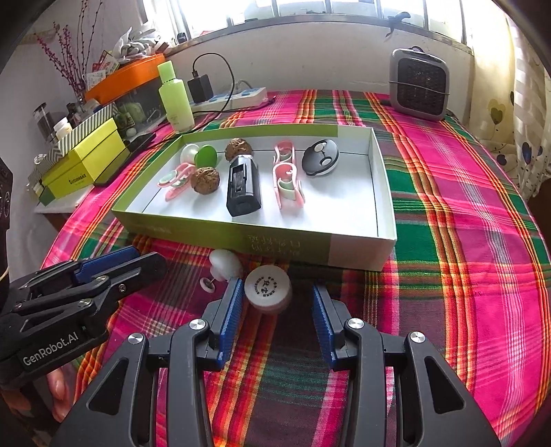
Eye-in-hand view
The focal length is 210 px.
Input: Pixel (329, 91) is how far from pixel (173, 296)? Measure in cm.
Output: 51.1cm
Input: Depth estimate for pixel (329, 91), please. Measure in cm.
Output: 41.2cm
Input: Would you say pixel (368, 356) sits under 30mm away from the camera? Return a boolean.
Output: false
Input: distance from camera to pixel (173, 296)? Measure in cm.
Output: 14.2cm
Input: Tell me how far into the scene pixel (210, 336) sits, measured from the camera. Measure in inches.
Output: 3.0in
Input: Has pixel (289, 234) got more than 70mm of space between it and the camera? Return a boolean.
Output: true
